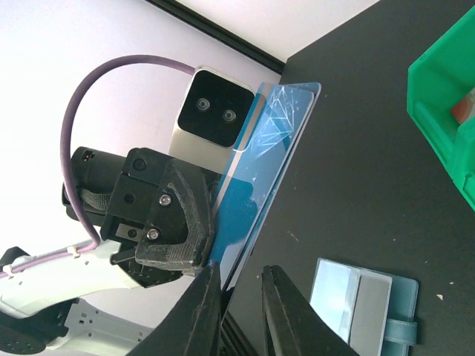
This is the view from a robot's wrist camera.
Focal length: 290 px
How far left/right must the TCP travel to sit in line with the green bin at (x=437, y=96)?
Right: 226 mm

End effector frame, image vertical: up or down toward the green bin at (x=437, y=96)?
Up

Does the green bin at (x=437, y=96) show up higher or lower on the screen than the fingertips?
Higher

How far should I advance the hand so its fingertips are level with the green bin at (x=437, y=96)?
Approx. 272 mm

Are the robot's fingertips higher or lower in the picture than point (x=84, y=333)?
Higher

